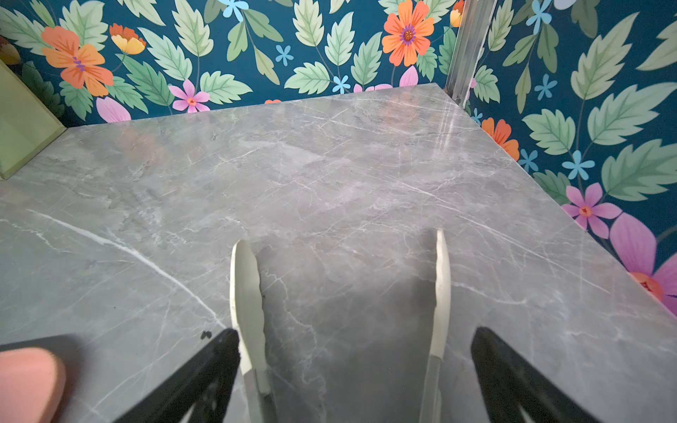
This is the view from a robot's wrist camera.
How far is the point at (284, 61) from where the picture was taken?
~0.389 m
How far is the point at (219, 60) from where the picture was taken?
~0.371 m
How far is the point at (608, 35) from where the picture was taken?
~0.235 m
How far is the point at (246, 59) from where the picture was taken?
~0.377 m
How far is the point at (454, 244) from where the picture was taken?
~0.214 m
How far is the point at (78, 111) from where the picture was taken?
~0.380 m
